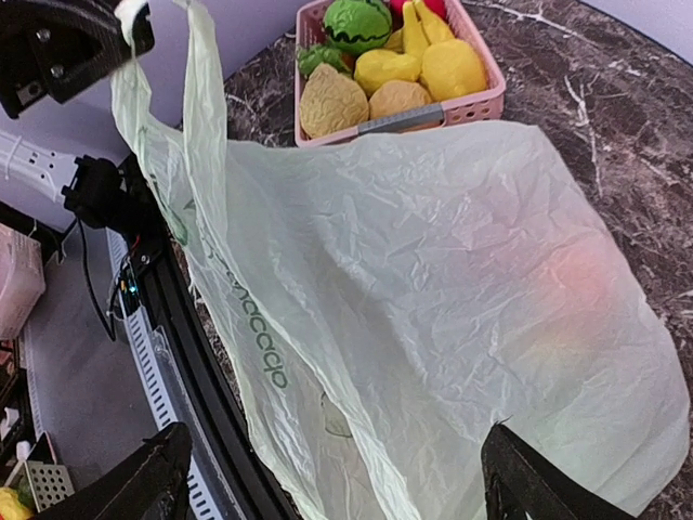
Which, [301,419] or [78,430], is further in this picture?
[78,430]

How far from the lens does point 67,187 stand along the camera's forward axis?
15.67 inches

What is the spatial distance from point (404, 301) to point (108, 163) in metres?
0.459

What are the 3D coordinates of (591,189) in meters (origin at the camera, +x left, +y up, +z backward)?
(-0.250, 0.070, -0.301)

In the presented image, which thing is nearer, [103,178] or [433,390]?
[433,390]

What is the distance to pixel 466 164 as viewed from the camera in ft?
0.771

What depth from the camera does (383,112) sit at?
34.2 centimetres

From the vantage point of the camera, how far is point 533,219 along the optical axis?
8.86 inches

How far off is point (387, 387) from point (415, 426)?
0.026 m

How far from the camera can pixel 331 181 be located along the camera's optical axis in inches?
9.53

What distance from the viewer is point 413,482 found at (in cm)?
15.7

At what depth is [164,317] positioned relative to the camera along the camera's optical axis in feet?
1.480

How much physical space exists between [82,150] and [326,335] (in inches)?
26.86

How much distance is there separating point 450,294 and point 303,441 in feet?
0.394

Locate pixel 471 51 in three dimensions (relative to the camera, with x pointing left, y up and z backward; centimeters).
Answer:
(-13.2, 20.4, -30.7)

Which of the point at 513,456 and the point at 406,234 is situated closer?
the point at 513,456

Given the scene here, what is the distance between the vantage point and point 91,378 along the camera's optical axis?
0.476 meters
